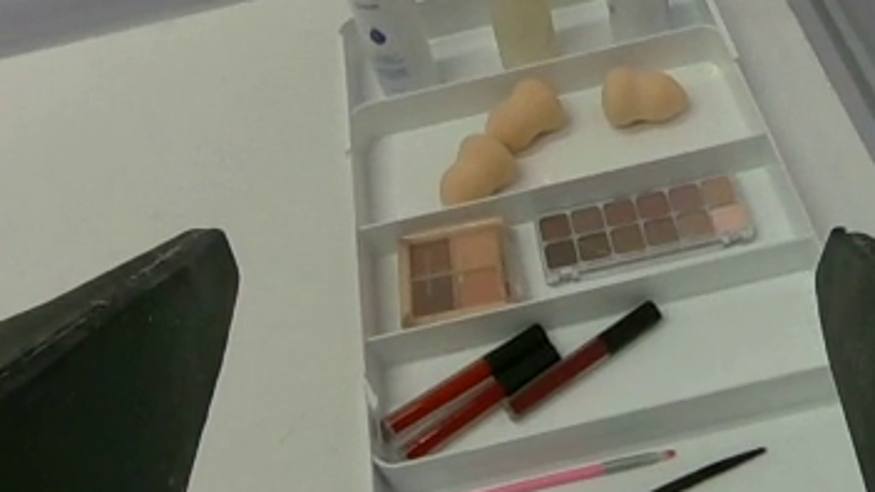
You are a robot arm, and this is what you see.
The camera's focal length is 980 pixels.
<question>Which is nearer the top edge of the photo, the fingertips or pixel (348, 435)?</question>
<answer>the fingertips</answer>
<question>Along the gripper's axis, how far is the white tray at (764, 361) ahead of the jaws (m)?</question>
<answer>0.167 m</answer>
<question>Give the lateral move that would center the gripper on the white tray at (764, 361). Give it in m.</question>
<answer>right 0.134 m</answer>
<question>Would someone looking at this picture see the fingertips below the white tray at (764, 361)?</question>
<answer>no</answer>
